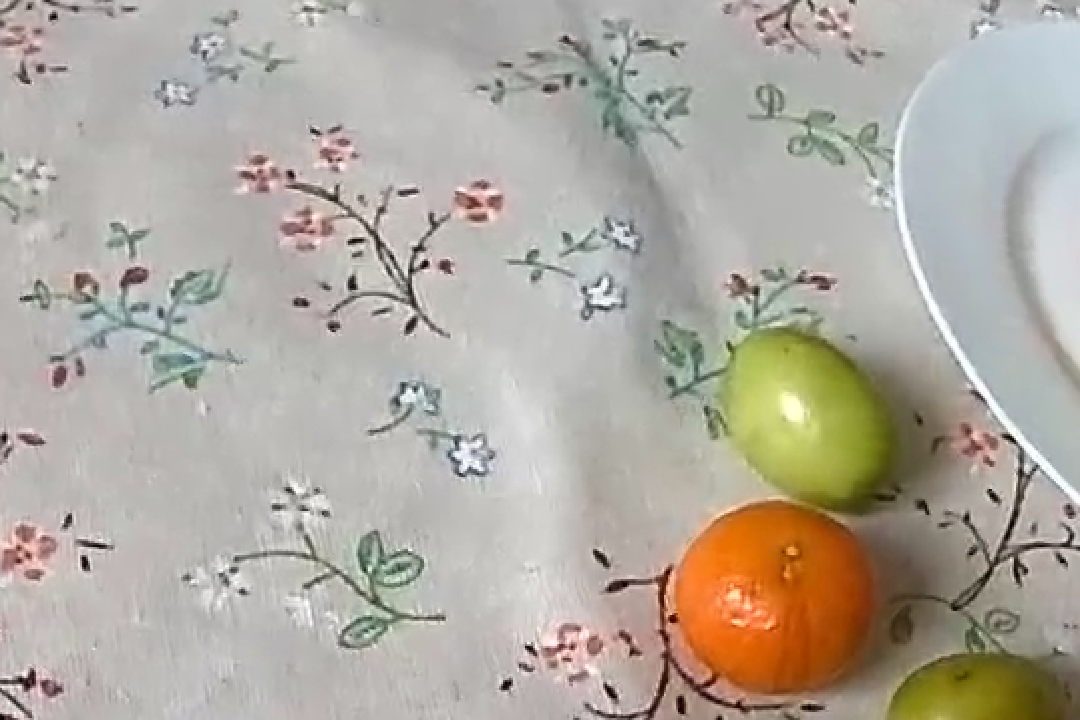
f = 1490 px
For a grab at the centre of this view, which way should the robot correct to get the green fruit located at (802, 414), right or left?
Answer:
right
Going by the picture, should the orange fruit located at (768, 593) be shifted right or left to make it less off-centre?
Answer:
left
